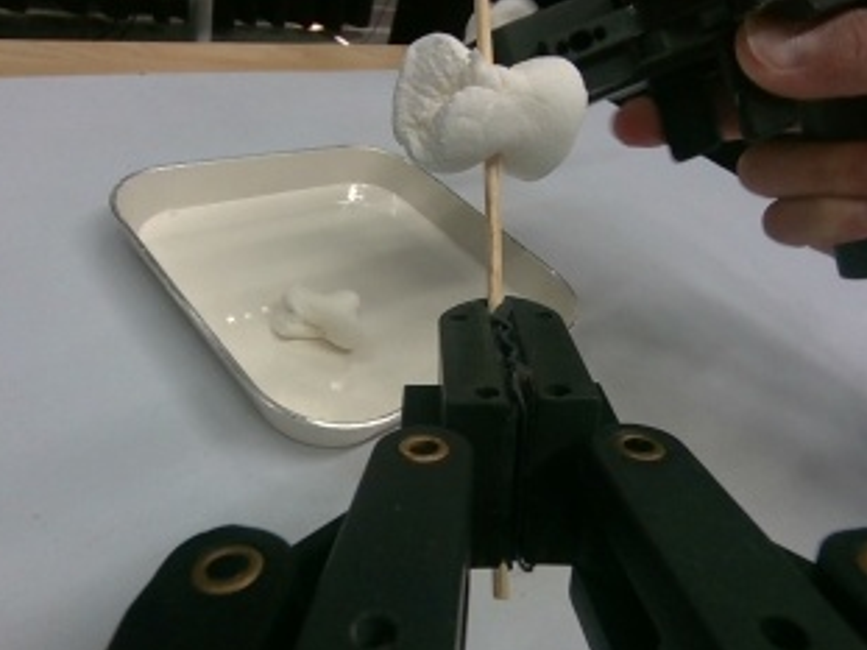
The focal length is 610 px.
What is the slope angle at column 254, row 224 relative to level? Around 1°
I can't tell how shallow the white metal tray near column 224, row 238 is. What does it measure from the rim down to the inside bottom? Around 16 millimeters
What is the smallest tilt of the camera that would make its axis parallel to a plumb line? Around 52°
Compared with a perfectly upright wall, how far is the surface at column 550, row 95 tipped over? Around 18°
